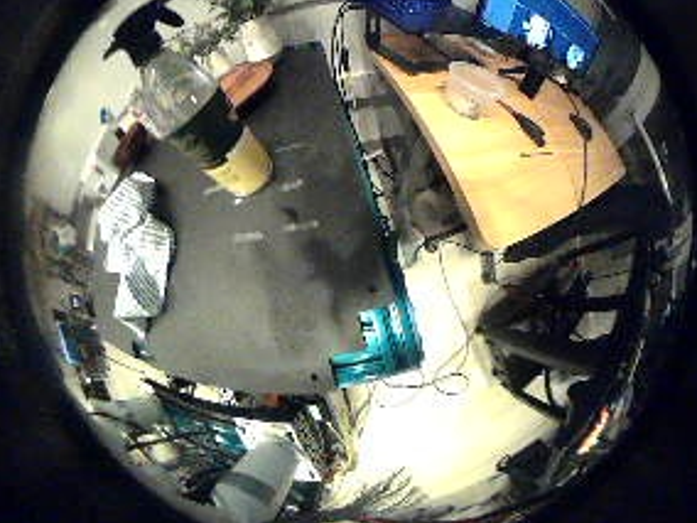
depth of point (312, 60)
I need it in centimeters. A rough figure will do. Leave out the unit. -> 30
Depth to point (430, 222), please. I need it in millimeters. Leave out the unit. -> 1035
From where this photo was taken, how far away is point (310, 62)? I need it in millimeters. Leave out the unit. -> 301
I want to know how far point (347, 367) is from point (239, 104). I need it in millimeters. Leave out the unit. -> 483
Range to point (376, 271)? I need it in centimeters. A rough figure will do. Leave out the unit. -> 22
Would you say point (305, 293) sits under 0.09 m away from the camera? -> No.
